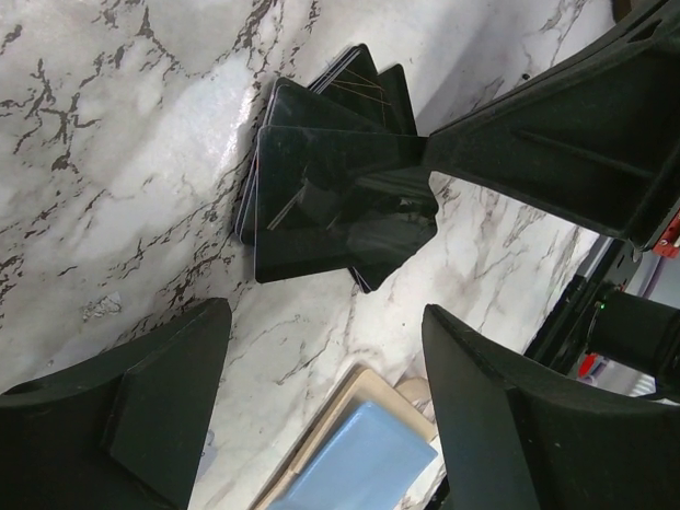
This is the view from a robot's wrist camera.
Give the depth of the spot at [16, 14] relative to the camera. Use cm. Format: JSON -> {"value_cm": 9.8}
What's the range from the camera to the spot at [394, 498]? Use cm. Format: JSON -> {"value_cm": 25.1}
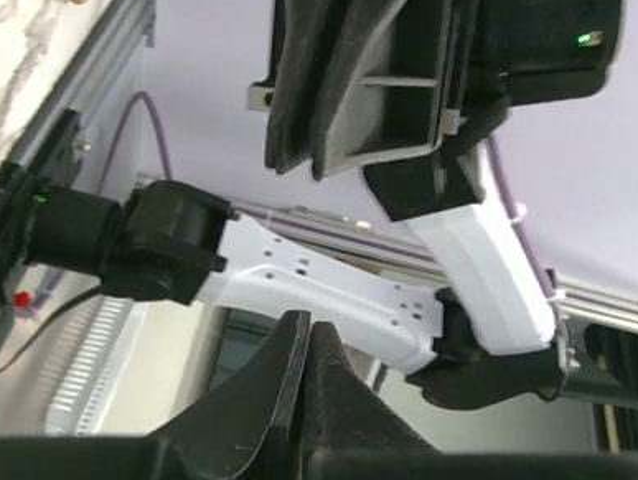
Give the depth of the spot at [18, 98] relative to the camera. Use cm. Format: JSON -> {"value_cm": 43.8}
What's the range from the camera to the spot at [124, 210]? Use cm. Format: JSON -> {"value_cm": 50.3}
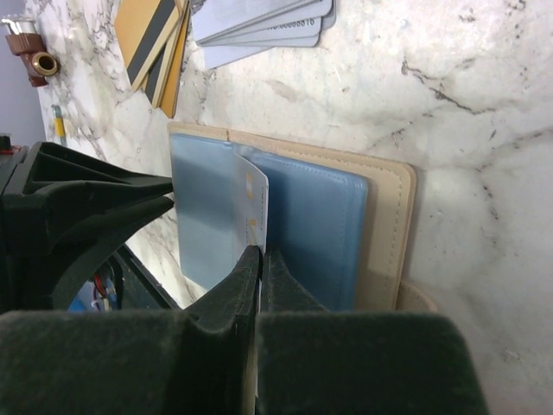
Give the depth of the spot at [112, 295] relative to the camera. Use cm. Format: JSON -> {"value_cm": 40.3}
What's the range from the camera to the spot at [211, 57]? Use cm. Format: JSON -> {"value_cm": 17.1}
